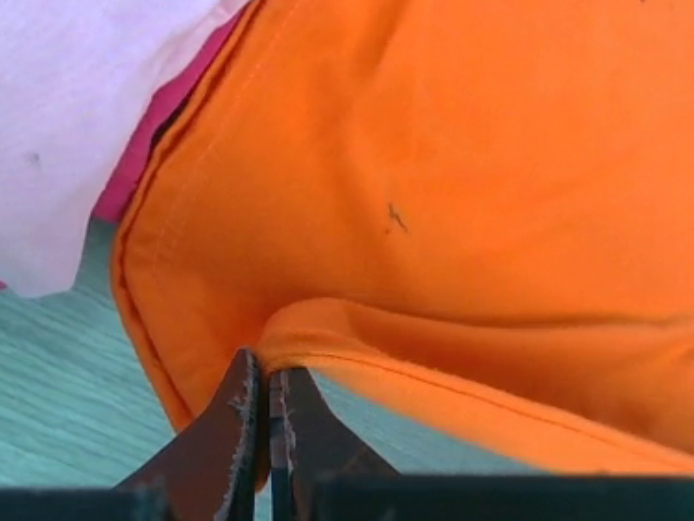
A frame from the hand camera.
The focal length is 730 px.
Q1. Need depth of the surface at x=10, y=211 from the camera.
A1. Its depth is about 14.9 centimeters.

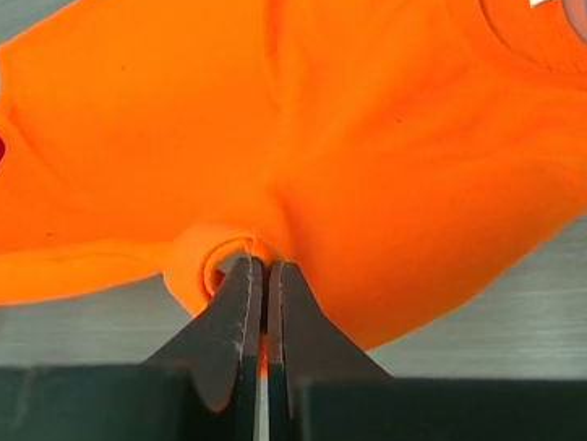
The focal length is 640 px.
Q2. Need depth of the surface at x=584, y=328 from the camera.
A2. Its depth is about 35.0 centimeters.

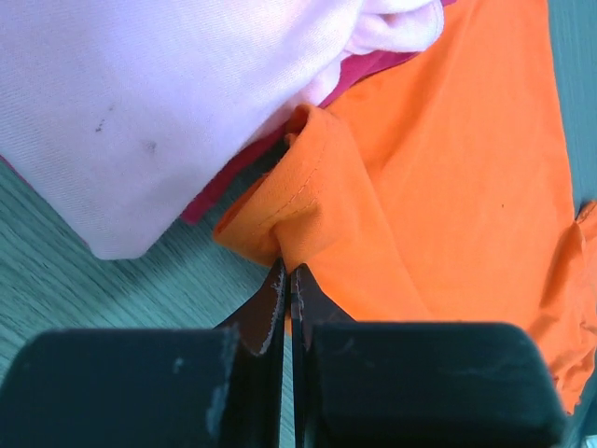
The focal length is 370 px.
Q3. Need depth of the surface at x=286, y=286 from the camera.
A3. Its depth is about 12.1 centimeters.

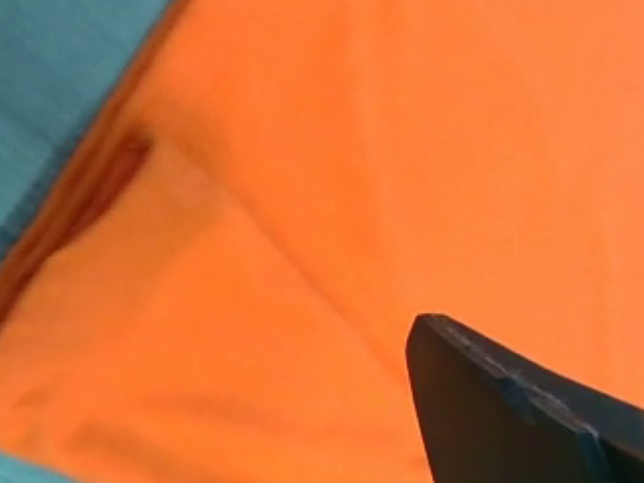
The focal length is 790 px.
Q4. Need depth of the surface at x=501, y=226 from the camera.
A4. Its depth is about 31.0 centimeters.

